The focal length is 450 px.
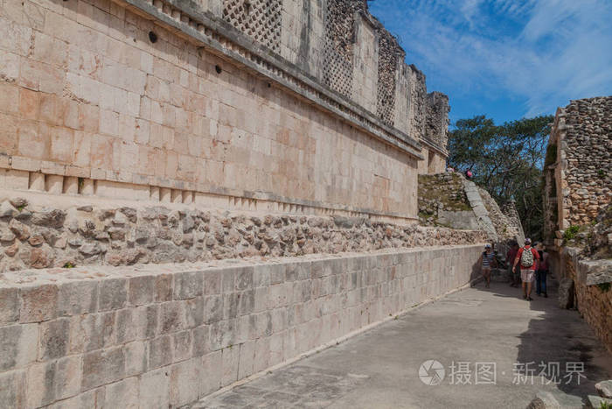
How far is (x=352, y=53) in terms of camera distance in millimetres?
12531

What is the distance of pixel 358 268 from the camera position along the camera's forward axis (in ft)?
25.5

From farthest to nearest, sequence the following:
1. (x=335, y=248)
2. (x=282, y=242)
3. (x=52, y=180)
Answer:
1. (x=335, y=248)
2. (x=282, y=242)
3. (x=52, y=180)

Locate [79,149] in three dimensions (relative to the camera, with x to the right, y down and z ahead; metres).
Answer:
(-2.54, -0.62, 5.08)

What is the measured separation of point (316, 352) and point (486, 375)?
2.21 metres

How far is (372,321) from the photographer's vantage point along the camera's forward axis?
8.32 meters

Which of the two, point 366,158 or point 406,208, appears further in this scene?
point 406,208

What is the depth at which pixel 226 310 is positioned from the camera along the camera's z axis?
15.7 ft

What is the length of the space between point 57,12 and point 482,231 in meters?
17.8

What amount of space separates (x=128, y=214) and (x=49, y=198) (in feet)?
2.19

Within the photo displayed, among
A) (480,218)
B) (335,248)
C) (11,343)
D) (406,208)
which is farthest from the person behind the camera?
(480,218)

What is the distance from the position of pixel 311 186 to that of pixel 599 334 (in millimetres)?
5699

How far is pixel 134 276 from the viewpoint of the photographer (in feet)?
12.3

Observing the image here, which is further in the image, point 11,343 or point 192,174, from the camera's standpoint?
point 192,174

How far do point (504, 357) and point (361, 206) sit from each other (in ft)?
20.2

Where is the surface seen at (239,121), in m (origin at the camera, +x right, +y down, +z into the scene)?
(-1.09, -1.38, 7.53)

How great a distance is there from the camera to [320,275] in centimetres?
658

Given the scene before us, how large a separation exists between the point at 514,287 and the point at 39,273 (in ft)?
51.8

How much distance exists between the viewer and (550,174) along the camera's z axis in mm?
20406

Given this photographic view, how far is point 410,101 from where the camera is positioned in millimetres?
17297

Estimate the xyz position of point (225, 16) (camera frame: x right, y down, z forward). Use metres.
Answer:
(-1.39, -3.22, 7.78)

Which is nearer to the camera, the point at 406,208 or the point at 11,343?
the point at 11,343

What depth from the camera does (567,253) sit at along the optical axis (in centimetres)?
1274
